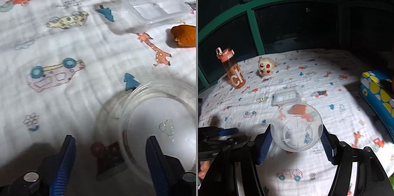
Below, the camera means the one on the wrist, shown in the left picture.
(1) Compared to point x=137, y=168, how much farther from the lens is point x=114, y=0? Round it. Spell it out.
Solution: Nine centimetres
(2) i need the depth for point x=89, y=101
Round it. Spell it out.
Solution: Sixteen centimetres
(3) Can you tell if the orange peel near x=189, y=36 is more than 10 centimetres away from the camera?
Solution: Yes
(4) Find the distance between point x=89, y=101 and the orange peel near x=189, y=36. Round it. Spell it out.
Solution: Fourteen centimetres
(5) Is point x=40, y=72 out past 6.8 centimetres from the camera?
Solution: Yes
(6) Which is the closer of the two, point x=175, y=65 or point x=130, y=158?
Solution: Point x=130, y=158
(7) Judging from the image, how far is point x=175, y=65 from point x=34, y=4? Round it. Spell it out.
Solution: Eighteen centimetres
